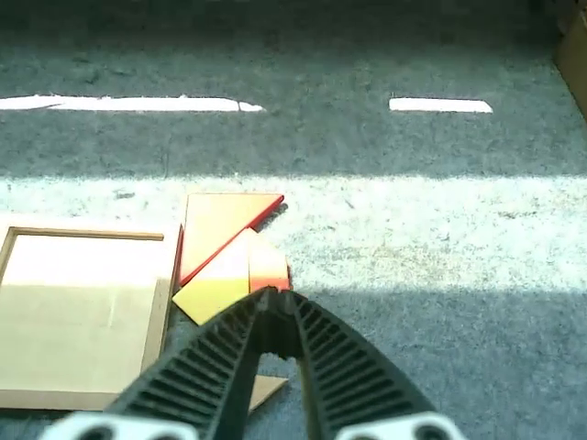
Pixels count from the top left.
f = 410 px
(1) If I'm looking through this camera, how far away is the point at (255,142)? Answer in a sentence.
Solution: Seen from the camera, the point at (255,142) lies at a depth of 329 mm.
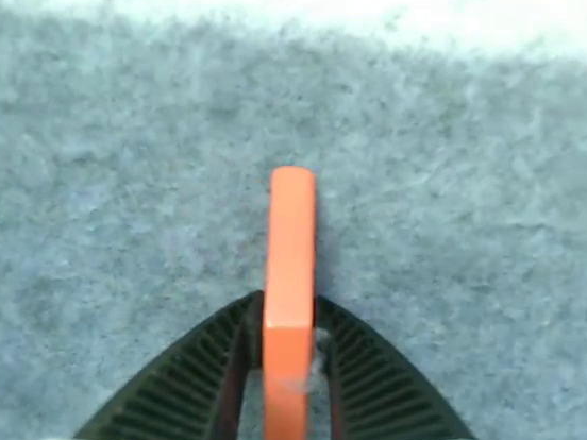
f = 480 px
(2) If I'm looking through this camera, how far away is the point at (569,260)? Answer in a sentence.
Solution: Seen from the camera, the point at (569,260) lies at a depth of 112 mm.
